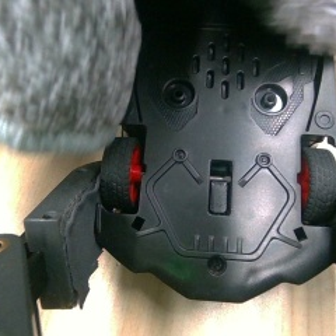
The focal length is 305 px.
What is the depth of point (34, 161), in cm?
11.5
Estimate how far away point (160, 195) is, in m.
0.081
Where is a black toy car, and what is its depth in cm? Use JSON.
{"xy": [220, 133], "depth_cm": 8.3}
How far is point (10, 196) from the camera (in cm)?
10.9
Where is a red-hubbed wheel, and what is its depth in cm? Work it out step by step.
Position in the image: (121, 175)
Edges: (117, 211), (126, 137)
Size in pixels = sqrt((126 - 117)^2 + (211 - 137)^2) = 75 px
Physical size: about 2.1 cm
Distance from the camera = focal length * physical size / size in pixels = 305 * 2.1 / 75 = 8.5 cm
